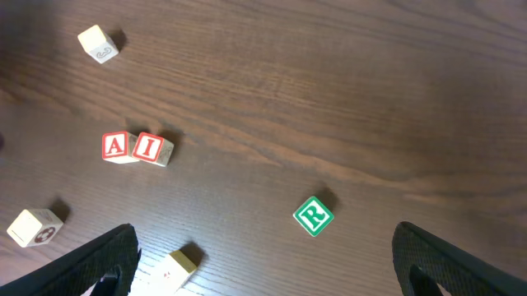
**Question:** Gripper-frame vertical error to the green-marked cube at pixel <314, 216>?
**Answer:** 10.5 centimeters down

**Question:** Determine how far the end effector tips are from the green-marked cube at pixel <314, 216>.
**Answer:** 18.5 centimeters

